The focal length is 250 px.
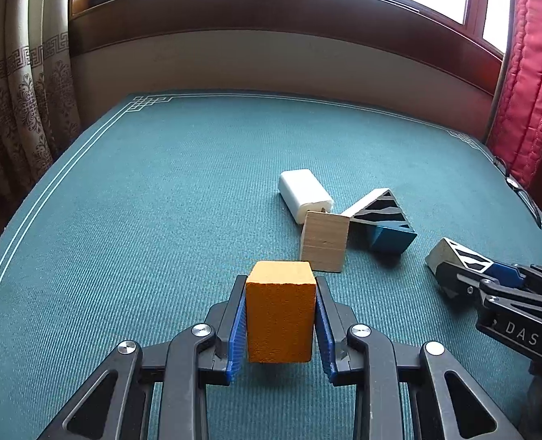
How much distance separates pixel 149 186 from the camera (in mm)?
210

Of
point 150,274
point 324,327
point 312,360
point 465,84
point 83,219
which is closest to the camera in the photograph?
point 324,327

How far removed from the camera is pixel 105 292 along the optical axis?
13.4 cm

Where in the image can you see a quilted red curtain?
(531, 64)

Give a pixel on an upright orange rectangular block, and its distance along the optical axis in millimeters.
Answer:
(281, 310), 100 millimeters

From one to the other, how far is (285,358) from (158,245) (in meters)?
0.118

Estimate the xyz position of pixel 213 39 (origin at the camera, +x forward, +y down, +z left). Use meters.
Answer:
(0.378, -0.344, 0.112)

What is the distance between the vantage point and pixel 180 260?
160mm

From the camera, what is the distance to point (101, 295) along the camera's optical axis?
13.2 cm

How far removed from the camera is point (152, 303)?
13.5 centimetres

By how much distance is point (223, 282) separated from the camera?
0.498 ft

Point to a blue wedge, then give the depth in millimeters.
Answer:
(391,237), 164 millimeters

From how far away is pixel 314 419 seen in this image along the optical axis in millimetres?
96

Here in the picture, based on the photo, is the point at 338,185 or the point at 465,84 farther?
the point at 465,84

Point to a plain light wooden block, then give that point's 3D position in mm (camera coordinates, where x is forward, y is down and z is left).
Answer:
[326,241], at (162, 14, -36)

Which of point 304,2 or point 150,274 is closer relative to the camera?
point 150,274

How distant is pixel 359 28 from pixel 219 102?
30.8 centimetres

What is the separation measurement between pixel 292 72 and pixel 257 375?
48.3 cm

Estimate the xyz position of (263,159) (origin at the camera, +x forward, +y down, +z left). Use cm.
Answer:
(25.3, -6.3, 0.8)

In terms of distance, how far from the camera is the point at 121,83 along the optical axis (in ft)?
1.378

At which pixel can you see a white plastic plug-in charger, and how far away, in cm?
[304,194], 18.4 cm

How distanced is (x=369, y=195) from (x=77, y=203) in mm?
266
